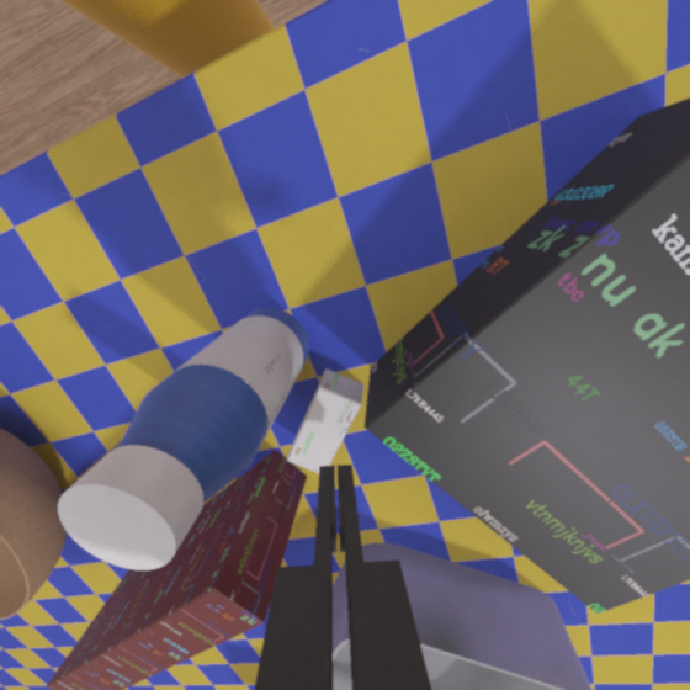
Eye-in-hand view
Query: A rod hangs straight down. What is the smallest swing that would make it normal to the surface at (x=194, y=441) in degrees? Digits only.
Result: 70
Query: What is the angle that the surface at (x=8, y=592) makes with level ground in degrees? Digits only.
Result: 79
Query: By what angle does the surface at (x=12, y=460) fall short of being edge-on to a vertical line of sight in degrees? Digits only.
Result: 30
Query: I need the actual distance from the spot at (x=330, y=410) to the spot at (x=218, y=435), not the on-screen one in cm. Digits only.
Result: 8.3
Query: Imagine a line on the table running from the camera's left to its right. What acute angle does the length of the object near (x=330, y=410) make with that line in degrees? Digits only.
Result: 68
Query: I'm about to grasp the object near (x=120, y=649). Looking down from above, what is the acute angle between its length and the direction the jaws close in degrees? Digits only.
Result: 43
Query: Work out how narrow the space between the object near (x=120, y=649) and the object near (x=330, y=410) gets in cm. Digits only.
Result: 1.8
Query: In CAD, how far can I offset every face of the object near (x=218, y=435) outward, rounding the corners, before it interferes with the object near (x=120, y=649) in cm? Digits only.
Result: 5.7
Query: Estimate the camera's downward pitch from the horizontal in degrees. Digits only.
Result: 66
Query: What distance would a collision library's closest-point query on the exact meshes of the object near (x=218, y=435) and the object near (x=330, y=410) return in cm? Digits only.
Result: 1.3
